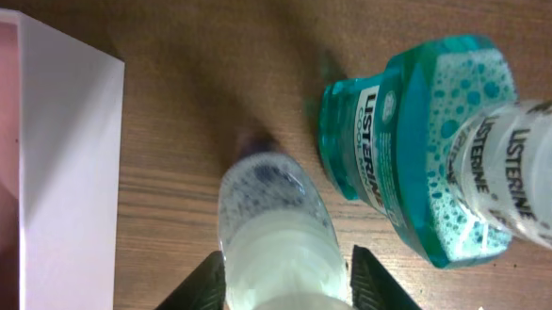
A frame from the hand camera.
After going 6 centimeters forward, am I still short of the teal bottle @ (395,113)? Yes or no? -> no
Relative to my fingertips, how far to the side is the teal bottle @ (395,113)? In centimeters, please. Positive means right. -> 3.9
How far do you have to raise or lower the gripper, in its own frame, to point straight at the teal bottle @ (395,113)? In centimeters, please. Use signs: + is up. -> 4.3
